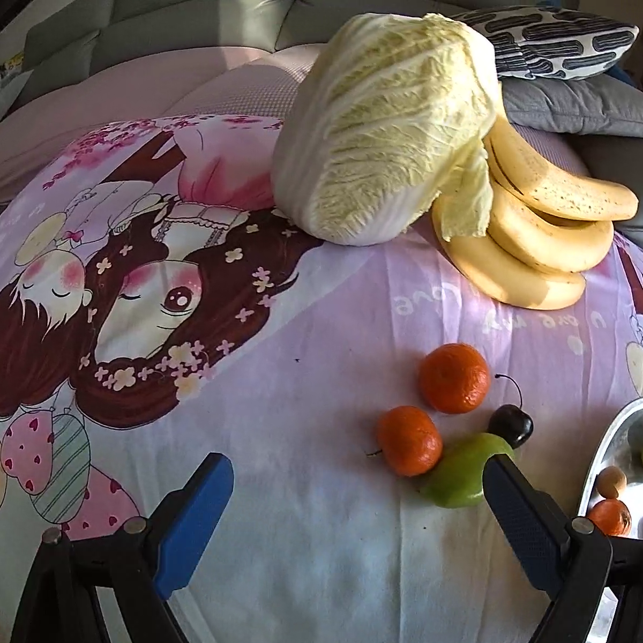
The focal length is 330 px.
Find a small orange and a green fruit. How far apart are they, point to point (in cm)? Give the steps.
Small orange: at (454, 379), depth ≈ 16.7 cm
Green fruit: at (454, 483), depth ≈ 15.1 cm
Difference in the image plane ≈ 5.2 cm
Depth difference = 16.7 − 15.1 = 1.6 cm
Total distance = √(difference in the image plane² + depth difference²) = √(5.2² + 1.6²) = 5.4 cm
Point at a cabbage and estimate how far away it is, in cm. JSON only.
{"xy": [391, 115], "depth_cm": 11.4}
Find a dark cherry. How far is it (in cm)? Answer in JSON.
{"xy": [510, 423], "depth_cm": 17.6}
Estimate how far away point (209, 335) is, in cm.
18.6
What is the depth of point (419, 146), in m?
0.128
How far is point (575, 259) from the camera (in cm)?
19.8
